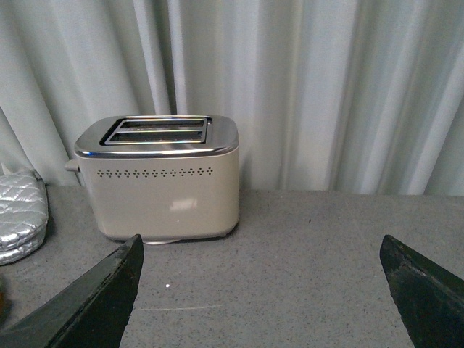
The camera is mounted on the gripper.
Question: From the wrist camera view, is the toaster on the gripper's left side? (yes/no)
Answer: Yes

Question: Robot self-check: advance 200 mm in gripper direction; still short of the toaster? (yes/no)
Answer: Yes

